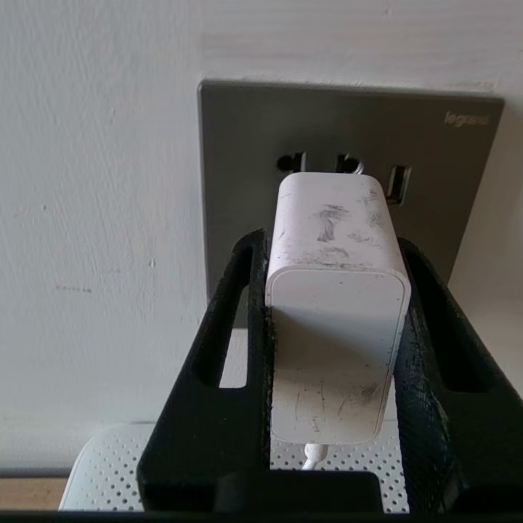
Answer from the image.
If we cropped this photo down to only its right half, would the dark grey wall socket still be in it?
yes

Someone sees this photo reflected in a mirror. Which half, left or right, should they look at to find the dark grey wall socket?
left

